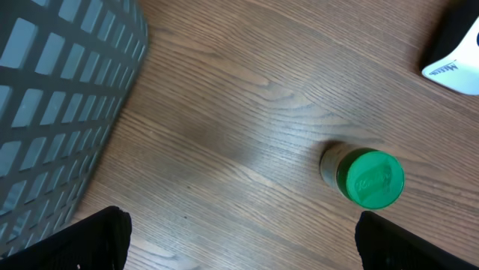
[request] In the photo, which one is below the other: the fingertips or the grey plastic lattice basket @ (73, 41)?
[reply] The fingertips
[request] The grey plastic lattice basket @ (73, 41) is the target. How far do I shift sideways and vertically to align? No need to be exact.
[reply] 115 millimeters to the left; 57 millimeters up
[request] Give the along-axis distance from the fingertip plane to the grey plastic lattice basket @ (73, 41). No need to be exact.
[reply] About 106 millimeters
